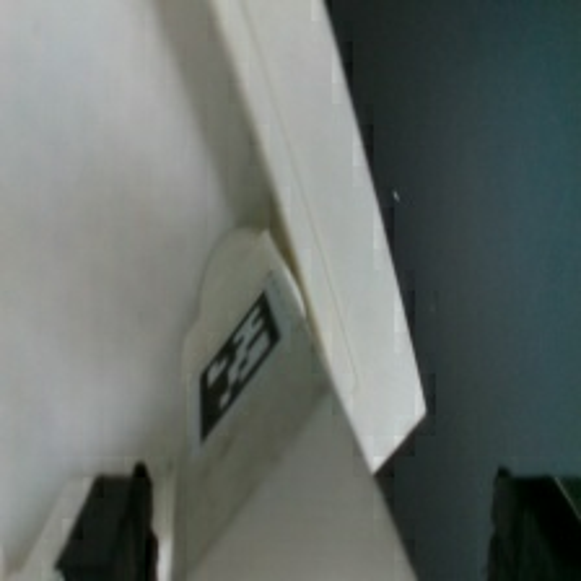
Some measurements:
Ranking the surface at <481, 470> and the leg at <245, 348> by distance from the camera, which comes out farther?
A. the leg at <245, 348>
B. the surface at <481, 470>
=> B.
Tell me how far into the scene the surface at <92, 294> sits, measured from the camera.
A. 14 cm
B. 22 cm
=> A.
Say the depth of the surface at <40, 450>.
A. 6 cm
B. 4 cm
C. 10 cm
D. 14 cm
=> D.
